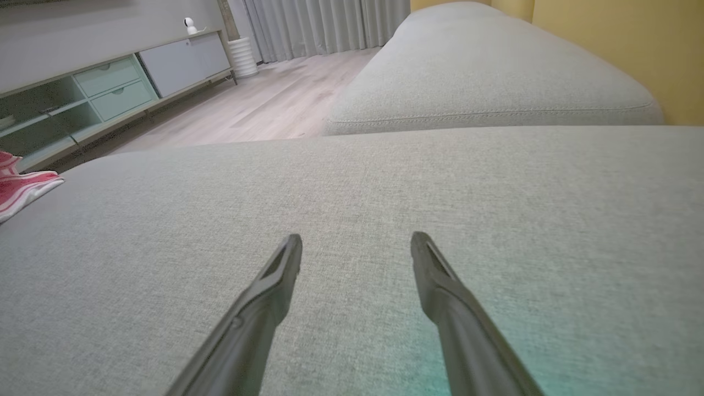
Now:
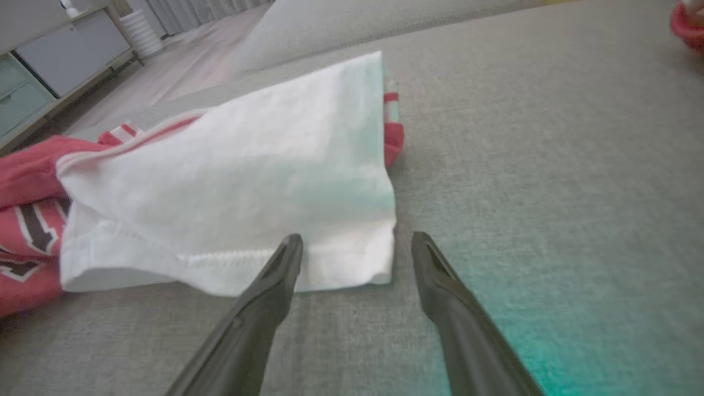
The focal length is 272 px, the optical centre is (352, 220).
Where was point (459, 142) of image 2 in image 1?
[645, 315]
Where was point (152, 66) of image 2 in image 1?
[243, 86]
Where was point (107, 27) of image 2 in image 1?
[216, 47]
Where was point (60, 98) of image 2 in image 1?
[162, 98]
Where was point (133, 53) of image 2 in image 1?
[231, 72]
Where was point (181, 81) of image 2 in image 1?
[266, 104]
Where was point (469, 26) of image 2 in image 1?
[614, 144]
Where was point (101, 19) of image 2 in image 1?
[213, 40]
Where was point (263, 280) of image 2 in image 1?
on the gripper
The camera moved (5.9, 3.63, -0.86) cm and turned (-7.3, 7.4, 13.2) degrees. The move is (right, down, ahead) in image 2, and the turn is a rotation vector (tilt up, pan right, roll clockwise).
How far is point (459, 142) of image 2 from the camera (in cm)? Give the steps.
Match in image 1: (645, 315)
Lens distortion: too large to triangulate
Depth by eye ≈ 13.4 cm
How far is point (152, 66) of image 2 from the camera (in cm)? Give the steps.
Match in image 1: (243, 86)
Lens distortion: small
With the camera's turn undone = (243, 86) rotated by (7.3, -7.4, -13.2) degrees = (153, 66)
Shift in x = 153 − 152 = 1 px, too small to triangulate
Depth by eye ≈ 223.3 cm
